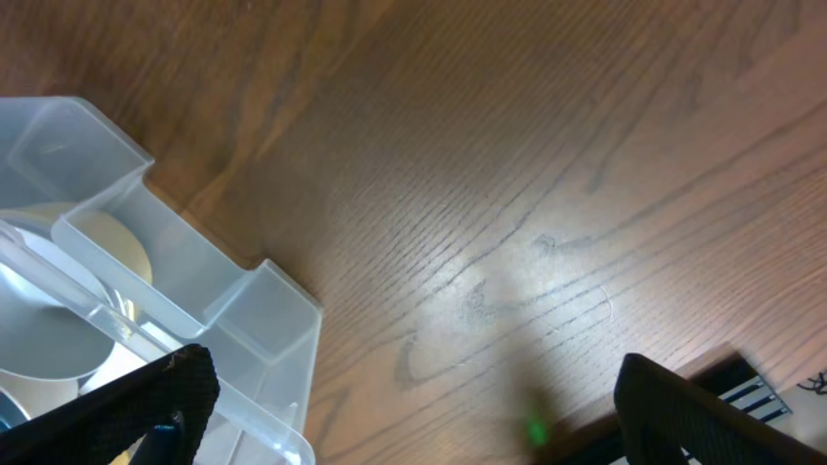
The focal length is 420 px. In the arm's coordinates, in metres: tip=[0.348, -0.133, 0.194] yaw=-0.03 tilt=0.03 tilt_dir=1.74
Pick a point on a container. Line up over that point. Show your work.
Container: pixel (75, 195)
Where the gripper would land: (413, 164)
Error right in the picture ≈ -0.243 m
Error up in the picture ≈ -0.026 m
Picture right, in the arm's axes = (cos(yaw), sin(yaw)) = (cos(-0.03), sin(-0.03)) = (1.000, -0.030)
Picture up, in the arm's axes = (-sin(yaw), cos(yaw)) = (0.030, 1.000)
Move = error right × picture right + error up × picture up = -0.243 × (1.000, -0.030) + (-0.026) × (0.030, 1.000) = (-0.244, -0.019) m
Target = tip + move = (0.348, -0.133) + (-0.244, -0.019) = (0.104, -0.152) m
Length of the move = √((-0.244)² + (-0.019)²) = 0.245 m
Lined up before moving (within 0.02 m)? 0.245 ≥ 0.02, so no
